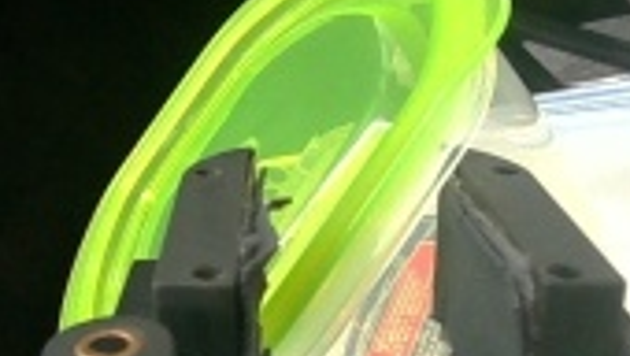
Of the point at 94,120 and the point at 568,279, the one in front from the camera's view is the point at 568,279.
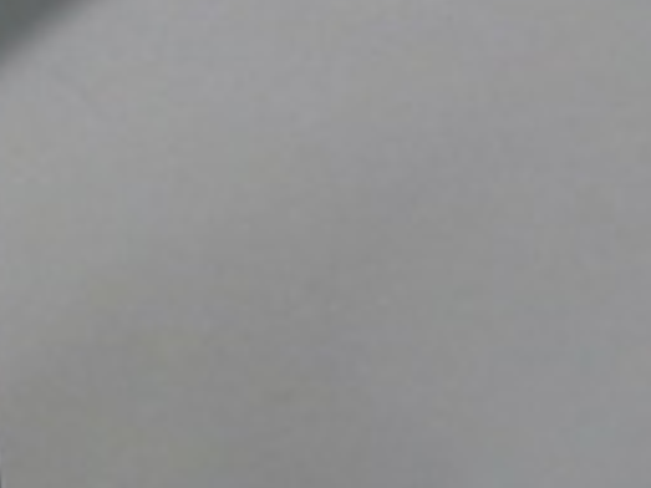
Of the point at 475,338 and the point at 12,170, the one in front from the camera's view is the point at 475,338.
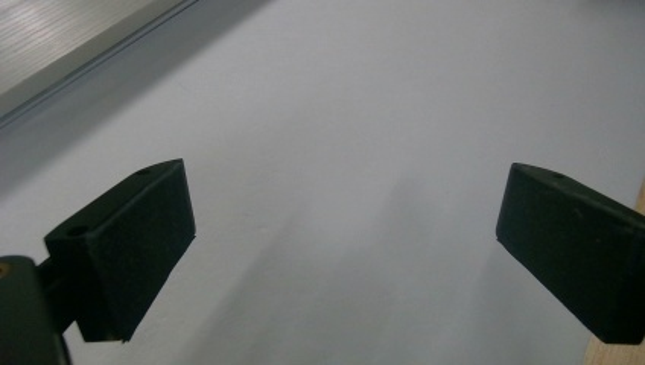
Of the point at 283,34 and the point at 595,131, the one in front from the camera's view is the point at 595,131.
